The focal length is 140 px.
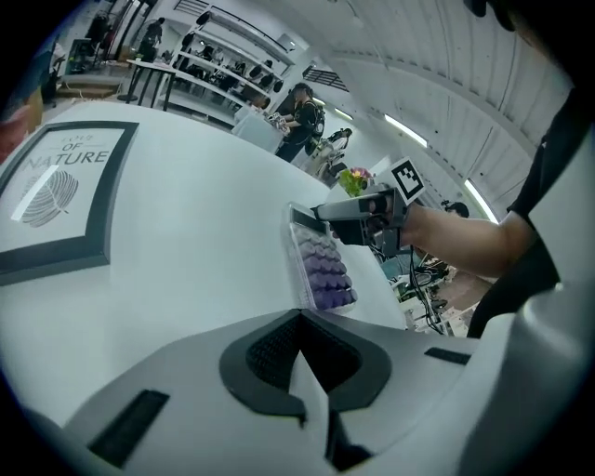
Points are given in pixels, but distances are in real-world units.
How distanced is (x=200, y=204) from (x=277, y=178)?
0.209m

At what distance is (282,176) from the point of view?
32.5 cm

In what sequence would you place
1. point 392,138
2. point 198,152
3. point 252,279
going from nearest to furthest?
point 252,279 → point 198,152 → point 392,138

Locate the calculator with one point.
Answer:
(324,270)

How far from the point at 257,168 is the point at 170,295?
267mm

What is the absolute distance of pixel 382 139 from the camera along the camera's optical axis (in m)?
3.763

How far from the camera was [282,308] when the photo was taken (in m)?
0.132

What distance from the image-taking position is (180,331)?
6.6 centimetres

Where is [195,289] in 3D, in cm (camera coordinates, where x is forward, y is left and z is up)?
(8.8, 7.5, -3.7)

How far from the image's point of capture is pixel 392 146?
362.3 centimetres

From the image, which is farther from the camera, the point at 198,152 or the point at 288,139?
the point at 288,139

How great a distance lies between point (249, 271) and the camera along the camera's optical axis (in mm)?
132

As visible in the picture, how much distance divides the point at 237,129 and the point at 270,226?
2.185 metres

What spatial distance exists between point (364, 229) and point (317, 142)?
2.328m

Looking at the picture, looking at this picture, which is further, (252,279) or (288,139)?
(288,139)

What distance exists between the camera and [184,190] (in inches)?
4.90

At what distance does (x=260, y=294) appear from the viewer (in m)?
0.127

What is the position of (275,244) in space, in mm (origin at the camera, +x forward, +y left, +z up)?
(180, 27, -5)
